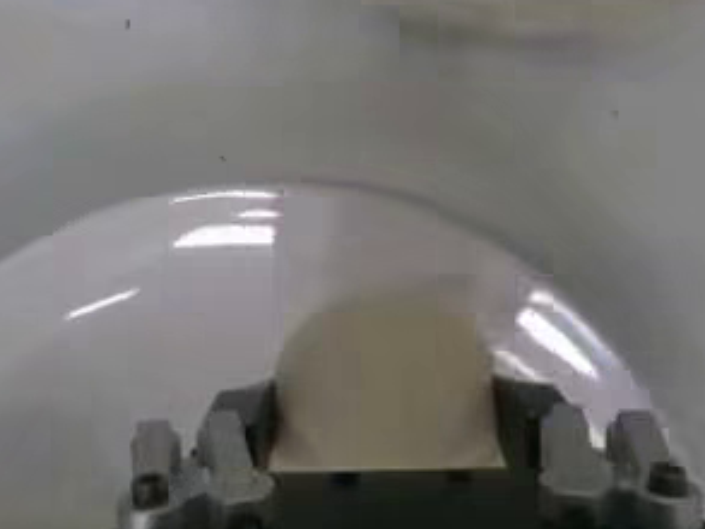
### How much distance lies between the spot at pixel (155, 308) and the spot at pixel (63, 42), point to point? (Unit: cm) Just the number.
10.8

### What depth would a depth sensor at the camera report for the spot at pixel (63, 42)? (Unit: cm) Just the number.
29.5

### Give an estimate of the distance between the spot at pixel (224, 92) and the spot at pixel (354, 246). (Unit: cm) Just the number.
8.0

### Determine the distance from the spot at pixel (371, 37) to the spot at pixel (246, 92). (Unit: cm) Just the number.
5.3

